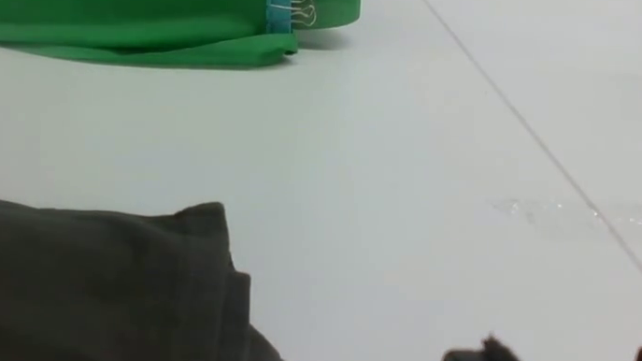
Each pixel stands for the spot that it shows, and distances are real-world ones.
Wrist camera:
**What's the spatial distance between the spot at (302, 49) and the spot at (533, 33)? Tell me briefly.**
Estimated: 24.6 cm.

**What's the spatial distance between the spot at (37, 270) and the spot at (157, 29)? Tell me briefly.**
Estimated: 32.4 cm.

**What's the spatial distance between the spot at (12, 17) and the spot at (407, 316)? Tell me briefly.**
Estimated: 40.2 cm.

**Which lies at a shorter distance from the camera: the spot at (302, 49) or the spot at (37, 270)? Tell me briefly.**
The spot at (37, 270), I think.

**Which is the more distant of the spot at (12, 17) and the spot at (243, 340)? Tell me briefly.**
I think the spot at (12, 17).

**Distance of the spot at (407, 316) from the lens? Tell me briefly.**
Depth: 41.6 cm.

